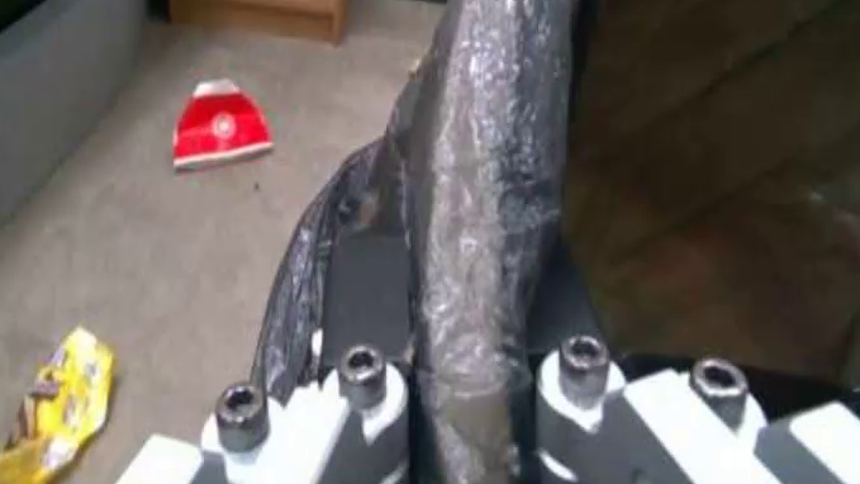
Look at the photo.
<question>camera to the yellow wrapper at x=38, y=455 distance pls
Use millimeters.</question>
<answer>579 millimeters.</answer>
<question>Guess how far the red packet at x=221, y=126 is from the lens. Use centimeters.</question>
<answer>103.4 centimeters.</answer>
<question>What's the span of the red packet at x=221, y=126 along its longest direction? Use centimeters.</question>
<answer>15.0 centimeters.</answer>
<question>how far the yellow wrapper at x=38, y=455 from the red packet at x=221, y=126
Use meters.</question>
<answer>0.533 meters.</answer>
